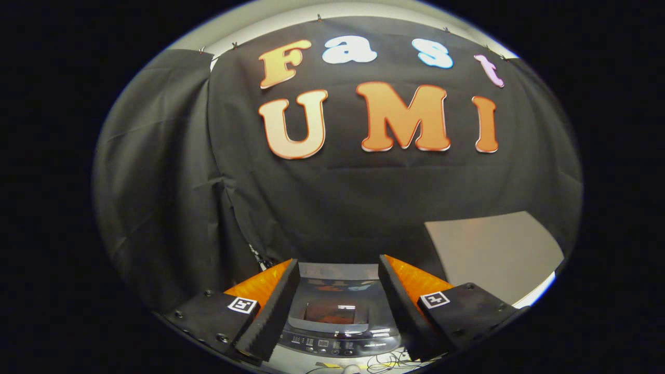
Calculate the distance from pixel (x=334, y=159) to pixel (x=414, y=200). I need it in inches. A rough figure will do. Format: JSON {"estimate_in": 15}
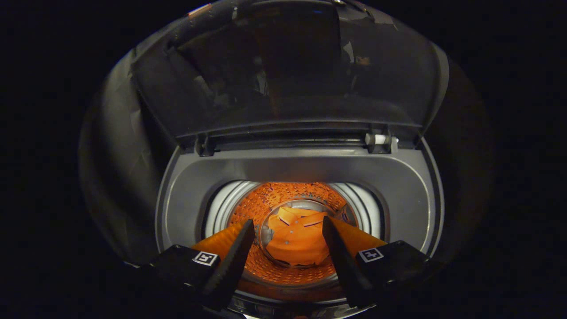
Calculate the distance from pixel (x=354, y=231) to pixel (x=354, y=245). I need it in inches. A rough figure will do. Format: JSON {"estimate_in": 1}
